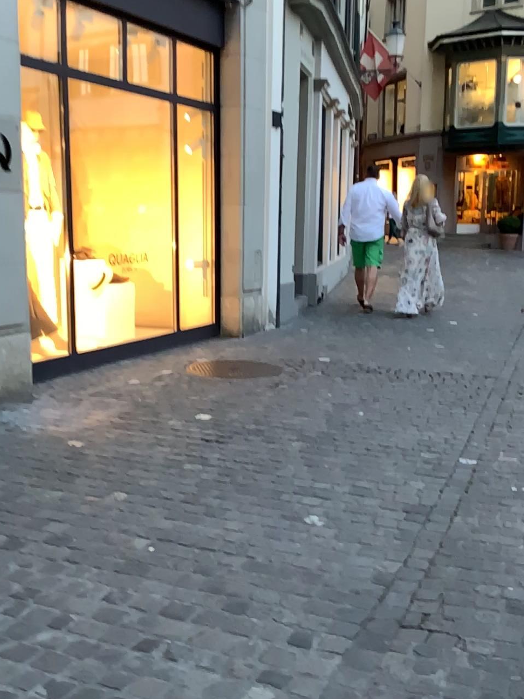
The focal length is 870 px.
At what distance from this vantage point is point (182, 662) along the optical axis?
8.40 ft

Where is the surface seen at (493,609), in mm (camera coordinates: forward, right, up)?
(2879, 771, -867)

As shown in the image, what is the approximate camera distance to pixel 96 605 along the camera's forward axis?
2.90 m

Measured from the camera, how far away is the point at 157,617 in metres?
2.83

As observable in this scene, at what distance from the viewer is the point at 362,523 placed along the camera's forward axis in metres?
3.70

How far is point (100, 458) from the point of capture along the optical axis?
176 inches

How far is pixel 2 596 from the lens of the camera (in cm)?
295

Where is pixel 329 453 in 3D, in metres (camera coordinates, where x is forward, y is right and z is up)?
(4.67, 0.36, -0.56)

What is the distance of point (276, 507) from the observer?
388 cm

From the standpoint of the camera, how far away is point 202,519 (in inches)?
146

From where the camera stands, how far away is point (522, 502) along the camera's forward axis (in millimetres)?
3902
